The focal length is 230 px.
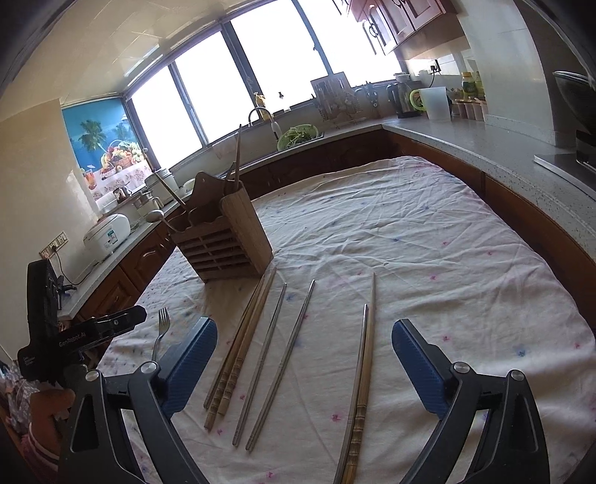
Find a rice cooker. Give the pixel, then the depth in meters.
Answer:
[108, 233], 1.026 meters

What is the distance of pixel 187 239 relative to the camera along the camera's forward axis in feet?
1.157

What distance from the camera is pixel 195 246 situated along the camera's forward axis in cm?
35.8

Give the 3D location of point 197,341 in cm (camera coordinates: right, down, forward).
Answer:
(-4.7, 3.9, 9.0)

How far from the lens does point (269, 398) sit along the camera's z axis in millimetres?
184

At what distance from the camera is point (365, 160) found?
121.4 centimetres

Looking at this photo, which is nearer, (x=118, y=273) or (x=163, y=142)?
(x=118, y=273)

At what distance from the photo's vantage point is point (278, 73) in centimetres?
149.7

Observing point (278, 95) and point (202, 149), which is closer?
point (278, 95)

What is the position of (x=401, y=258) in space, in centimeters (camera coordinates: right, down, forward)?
(12.8, 0.3, 27.8)

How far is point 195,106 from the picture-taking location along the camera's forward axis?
66.96 inches

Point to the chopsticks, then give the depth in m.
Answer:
(263,351), 0.236 m

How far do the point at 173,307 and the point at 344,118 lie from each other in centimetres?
158.7

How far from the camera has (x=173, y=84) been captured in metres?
1.530

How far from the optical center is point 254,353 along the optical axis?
0.792 feet

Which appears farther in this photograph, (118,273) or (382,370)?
(118,273)

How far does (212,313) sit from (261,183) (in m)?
1.176

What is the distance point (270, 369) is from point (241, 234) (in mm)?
195

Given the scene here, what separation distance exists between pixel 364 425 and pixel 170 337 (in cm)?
31.7
